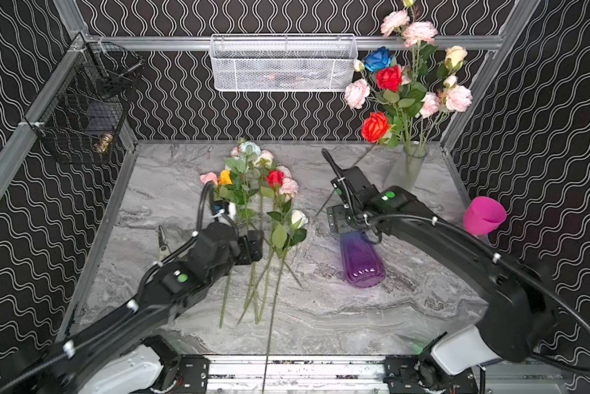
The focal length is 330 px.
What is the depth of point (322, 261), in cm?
93.1
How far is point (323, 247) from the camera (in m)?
0.964
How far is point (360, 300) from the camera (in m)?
0.870
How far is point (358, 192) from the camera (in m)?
0.647
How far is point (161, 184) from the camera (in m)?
1.105
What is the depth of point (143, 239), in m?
0.983
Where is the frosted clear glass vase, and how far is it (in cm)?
(414, 152), 95.5 cm
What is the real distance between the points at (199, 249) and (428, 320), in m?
0.628
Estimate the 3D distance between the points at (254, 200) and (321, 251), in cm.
26.4
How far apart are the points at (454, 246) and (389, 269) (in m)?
0.454
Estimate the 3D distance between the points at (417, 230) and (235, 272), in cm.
53.8
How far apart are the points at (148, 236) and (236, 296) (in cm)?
32.7
